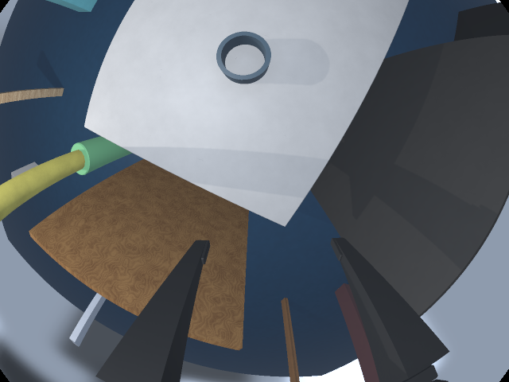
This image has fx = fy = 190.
(1) left or right of the gripper, the roll of tape at x=238, y=41?
[A] left [B] right
Solution: A
(2) Is point x=273, y=118 found on the right side of the jaws from the camera's view?
[A] Yes [B] No
Solution: A
(3) For alignment with point x=433, y=277, what lateral step should the arm take?
[A] right: 35.6 cm [B] left: 35.6 cm
Solution: A
(4) Which way must you shift to be aligned with point x=442, y=274: left or right?
[A] right [B] left
Solution: A
(5) Teleop check — nudging the hand 70 cm forward, would it still be short of the roll of tape at x=238, y=41?
[A] Yes [B] No
Solution: B
(6) How far is it, along the gripper's heading, from the fingertips to point x=433, y=277?
[A] 16.2 cm [B] 10.2 cm [C] 4.0 cm [D] 6.4 cm
Solution: D
